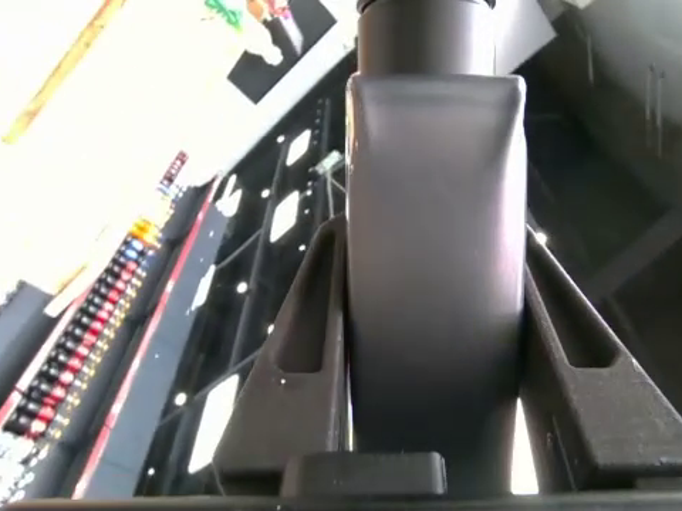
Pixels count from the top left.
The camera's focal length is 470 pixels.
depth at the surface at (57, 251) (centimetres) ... 76.4
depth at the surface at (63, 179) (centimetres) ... 79.2
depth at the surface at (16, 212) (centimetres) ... 71.0
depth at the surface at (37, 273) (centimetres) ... 77.9
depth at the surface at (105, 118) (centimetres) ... 87.1
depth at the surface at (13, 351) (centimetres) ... 238.1
